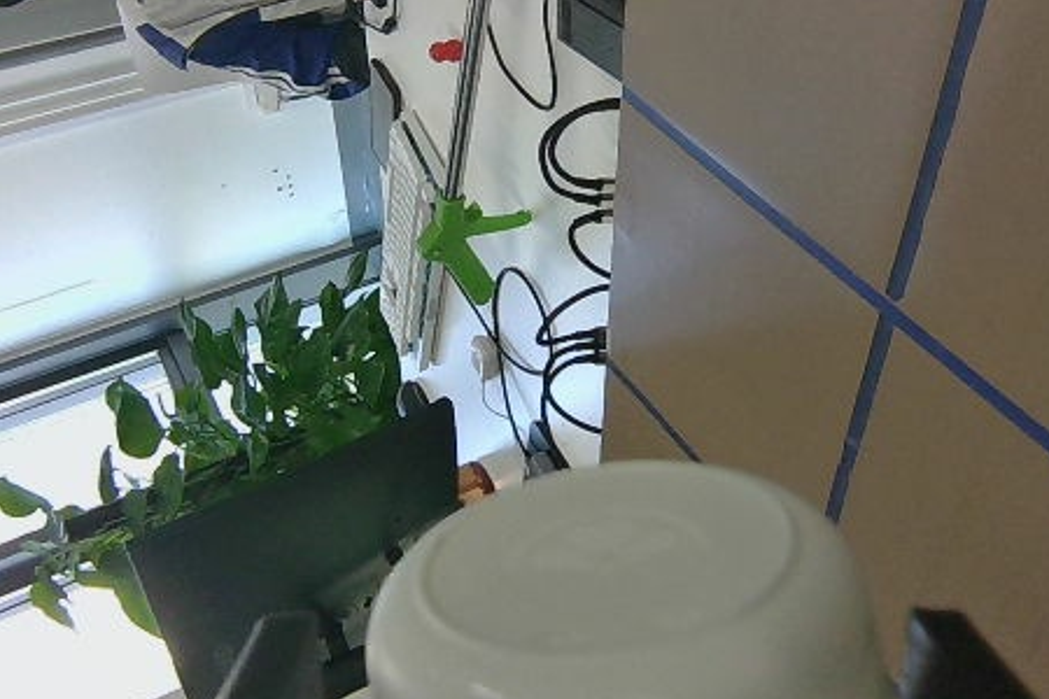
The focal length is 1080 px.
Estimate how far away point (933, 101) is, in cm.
46.3
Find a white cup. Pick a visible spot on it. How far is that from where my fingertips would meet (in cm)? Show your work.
Where the fingertips would meet: at (604, 648), depth ~ 16.0 cm
White cup: at (637, 637), depth ~ 13.0 cm
Ahead = object depth - fingertip depth = 13.0 - 16.0 = -3.0 cm
Right of the fingertips ~ 0.2 cm
Down from the fingertips ~ -1.2 cm
Straight-line distance = sqrt(ahead**2 + right**2 + down**2) = sqrt((-3.0)**2 + 0.2**2 + (-1.2)**2) = 3.2 cm
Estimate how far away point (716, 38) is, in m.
0.583
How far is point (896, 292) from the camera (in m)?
0.521
